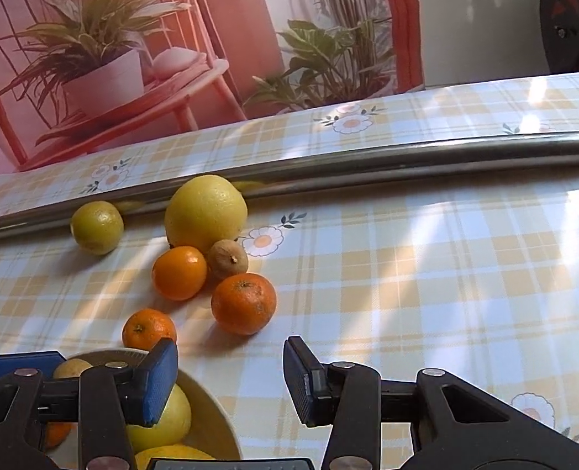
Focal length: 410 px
(1) Range to the spot at pixel [454, 70] (inches)? Write numbers in words.
Solution: forty-nine inches
(2) How far does the spot at pixel [256, 62] lie from the point of view of this shot (inches)? Write numbers in words.
Solution: twenty-nine inches
(3) Could you estimate how far the spot at pixel [232, 140] is from the camera (inches)? Write numbers in words.
Solution: seventeen inches
(4) What's the distance from my viewpoint to the spot at pixel [544, 109] (inches)? Write numbers in words.
Solution: thirteen inches
(5) How far away does the spot at pixel [496, 324] sit from the point where this was shot (inches)? Write numbers in words.
Solution: eight inches
(6) How far does the spot at pixel [151, 417] lie from the point of view of this shot (inches)? Write numbers in words.
Solution: three inches
(7) In the actual world, the spot at pixel [256, 62] is how far from the spot at pixel [151, 417] (inches)? Write numbers in words.
Solution: thirty inches
